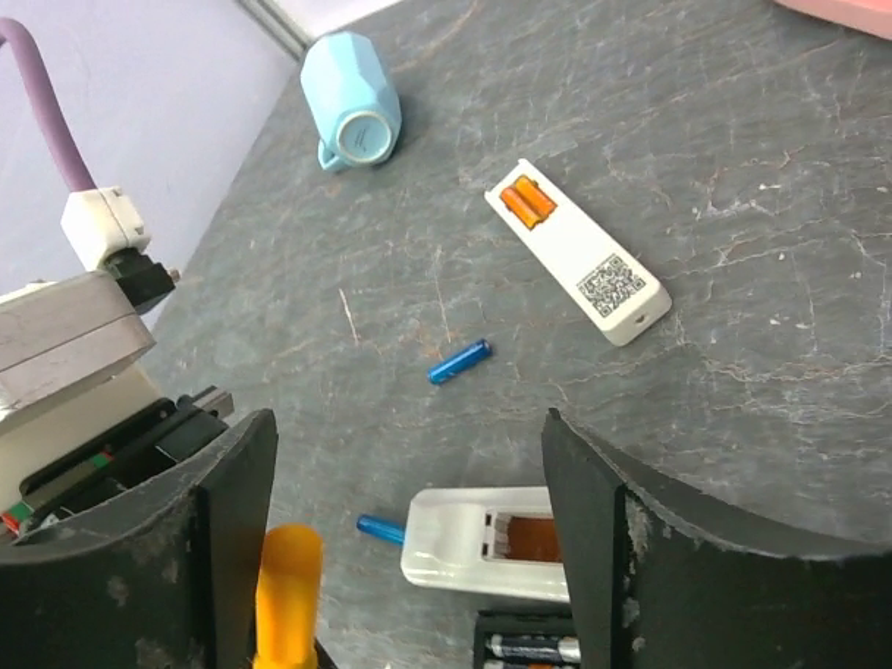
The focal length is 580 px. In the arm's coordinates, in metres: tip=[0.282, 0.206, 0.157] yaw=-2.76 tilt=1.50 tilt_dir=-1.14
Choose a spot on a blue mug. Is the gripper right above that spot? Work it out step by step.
Blue mug: at (349, 88)
Spot straight below the gripper: (622, 546)
Error right in the picture ≈ -0.119 m
Error up in the picture ≈ 0.374 m
Picture right, in the arm's axes = (cos(yaw), sin(yaw)) = (cos(-2.76), sin(-2.76)) = (-0.928, -0.372)
Picture up, in the arm's axes = (-sin(yaw), cos(yaw)) = (0.372, -0.928)
Move = error right * picture right + error up * picture up = -0.119 * (-0.928, -0.372) + 0.374 * (0.372, -0.928) = (0.250, -0.303) m
New position = tip + move = (0.282, 0.206) + (0.250, -0.303) = (0.532, -0.097) m
Distance to move = sqrt(0.250^2 + (-0.303)^2) = 0.393 m
Lined up (within 0.02 m)? 0.393 >= 0.02, so no
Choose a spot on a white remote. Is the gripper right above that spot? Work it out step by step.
White remote: at (616, 292)
Spot straight below the gripper: (622, 546)
Error right in the picture ≈ 0.031 m
Error up in the picture ≈ 0.110 m
Picture right, in the arm's axes = (cos(yaw), sin(yaw)) = (cos(-2.76), sin(-2.76)) = (-0.928, -0.372)
Picture up, in the arm's axes = (-sin(yaw), cos(yaw)) = (0.372, -0.928)
Move = error right * picture right + error up * picture up = 0.031 * (-0.928, -0.372) + 0.110 * (0.372, -0.928) = (0.012, -0.114) m
New position = tip + move = (0.282, 0.206) + (0.012, -0.114) = (0.294, 0.092) m
Distance to move = sqrt(0.012^2 + (-0.114)^2) = 0.115 m
Lined up (within 0.02 m)? 0.115 >= 0.02, so no
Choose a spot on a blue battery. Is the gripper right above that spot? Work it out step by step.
Blue battery: at (462, 360)
Spot straight below the gripper: (622, 546)
Error right in the picture ≈ -0.067 m
Error up in the picture ≈ 0.120 m
Picture right, in the arm's axes = (cos(yaw), sin(yaw)) = (cos(-2.76), sin(-2.76)) = (-0.928, -0.372)
Picture up, in the arm's axes = (-sin(yaw), cos(yaw)) = (0.372, -0.928)
Move = error right * picture right + error up * picture up = -0.067 * (-0.928, -0.372) + 0.120 * (0.372, -0.928) = (0.107, -0.086) m
New position = tip + move = (0.282, 0.206) + (0.107, -0.086) = (0.389, 0.120) m
Distance to move = sqrt(0.107^2 + (-0.086)^2) = 0.137 m
Lined up (within 0.02 m)? 0.137 >= 0.02, so no
